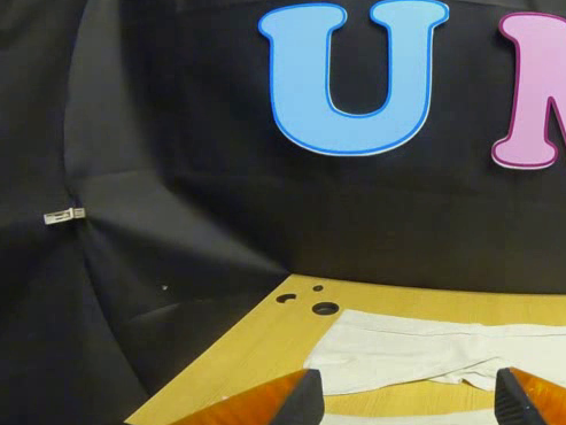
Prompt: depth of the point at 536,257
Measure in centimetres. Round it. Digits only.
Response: 55

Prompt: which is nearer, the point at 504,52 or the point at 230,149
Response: point at 504,52

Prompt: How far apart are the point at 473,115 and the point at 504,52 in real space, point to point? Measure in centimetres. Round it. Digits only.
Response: 13

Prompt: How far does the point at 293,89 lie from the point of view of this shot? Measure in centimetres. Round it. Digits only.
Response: 60

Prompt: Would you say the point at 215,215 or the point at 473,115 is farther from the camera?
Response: point at 215,215

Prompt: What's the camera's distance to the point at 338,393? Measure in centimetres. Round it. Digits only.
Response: 45

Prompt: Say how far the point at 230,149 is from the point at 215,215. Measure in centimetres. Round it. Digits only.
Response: 18

